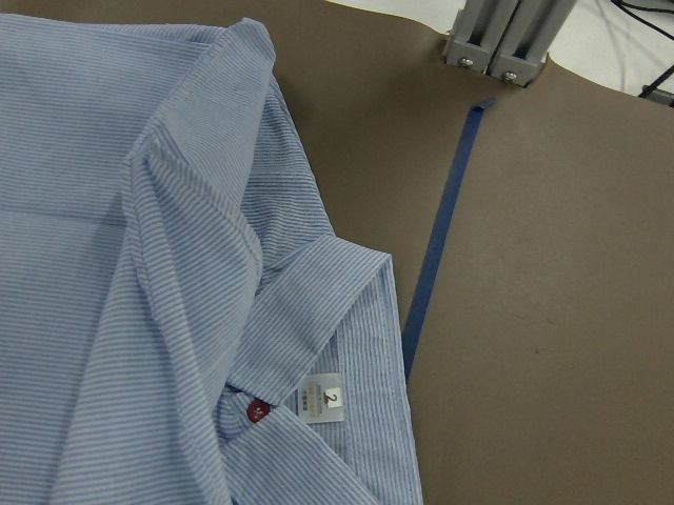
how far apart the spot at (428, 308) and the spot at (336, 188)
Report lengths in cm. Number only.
9.7
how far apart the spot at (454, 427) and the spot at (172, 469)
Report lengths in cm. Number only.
14.8
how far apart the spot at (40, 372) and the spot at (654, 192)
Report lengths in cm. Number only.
40.1
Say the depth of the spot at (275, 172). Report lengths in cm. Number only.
32.0
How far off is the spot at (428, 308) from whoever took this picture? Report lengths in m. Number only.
0.295
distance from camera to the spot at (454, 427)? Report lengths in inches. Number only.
10.6
